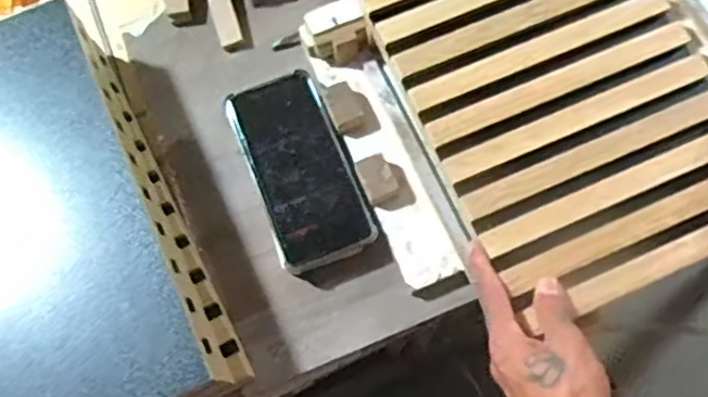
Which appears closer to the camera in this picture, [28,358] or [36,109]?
[28,358]

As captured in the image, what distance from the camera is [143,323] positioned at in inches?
17.64

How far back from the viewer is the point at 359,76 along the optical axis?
58.2cm

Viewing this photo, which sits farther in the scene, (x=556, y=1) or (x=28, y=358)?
(x=556, y=1)

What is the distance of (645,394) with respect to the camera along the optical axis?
3.986ft

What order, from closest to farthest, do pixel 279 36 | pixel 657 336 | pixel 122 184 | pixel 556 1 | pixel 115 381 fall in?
pixel 115 381, pixel 122 184, pixel 556 1, pixel 279 36, pixel 657 336

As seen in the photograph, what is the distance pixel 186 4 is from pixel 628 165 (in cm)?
41.9

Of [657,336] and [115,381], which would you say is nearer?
[115,381]

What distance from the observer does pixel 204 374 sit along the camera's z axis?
1.419 ft

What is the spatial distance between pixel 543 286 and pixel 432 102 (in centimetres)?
16.6

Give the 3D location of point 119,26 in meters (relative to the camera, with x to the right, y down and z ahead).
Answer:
(-0.226, -0.166, 0.637)

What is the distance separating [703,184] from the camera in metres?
0.51

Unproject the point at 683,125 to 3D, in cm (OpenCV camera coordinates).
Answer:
(26.4, -5.9, 52.9)

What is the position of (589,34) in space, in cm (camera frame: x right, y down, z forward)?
(19.7, -13.8, 55.3)

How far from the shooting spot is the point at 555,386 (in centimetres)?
41.9

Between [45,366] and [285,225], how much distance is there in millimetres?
196

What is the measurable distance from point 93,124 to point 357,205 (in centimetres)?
21.3

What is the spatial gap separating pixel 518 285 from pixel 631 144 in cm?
15.1

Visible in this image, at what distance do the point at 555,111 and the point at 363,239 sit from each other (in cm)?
18.8

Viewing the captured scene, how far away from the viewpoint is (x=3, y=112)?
1.662ft

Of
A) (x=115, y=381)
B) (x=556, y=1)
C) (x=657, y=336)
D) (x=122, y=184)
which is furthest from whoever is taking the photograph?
(x=657, y=336)

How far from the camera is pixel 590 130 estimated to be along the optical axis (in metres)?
0.53

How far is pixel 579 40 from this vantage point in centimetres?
55.3
